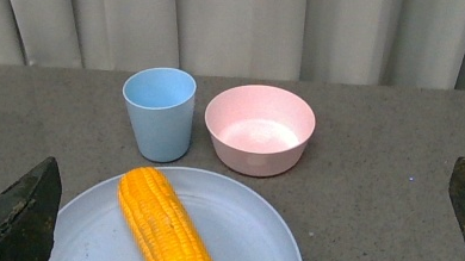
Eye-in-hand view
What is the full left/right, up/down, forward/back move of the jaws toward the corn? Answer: left: 3.8cm, down: 24.0cm, forward: 17.4cm
